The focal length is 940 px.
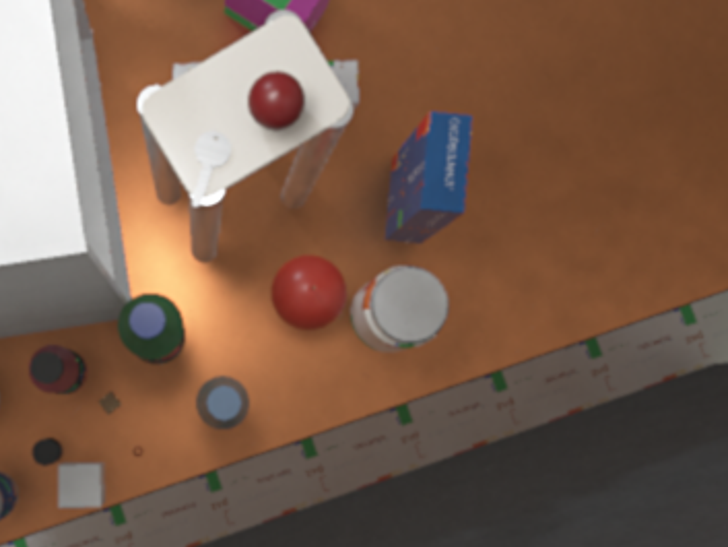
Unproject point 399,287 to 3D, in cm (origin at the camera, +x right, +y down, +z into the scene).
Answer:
(3.2, 1.5, 92.3)

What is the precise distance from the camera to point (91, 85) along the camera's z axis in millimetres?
1002

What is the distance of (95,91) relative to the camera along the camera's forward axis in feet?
3.287

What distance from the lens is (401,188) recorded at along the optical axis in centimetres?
98.6

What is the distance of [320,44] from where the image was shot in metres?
1.060

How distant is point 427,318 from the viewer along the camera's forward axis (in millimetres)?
923

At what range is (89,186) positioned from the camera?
773mm

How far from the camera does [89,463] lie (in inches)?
36.82

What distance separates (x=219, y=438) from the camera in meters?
0.983

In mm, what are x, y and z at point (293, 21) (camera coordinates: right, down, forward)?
(-55, -192, 739)

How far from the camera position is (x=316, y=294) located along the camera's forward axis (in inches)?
37.36
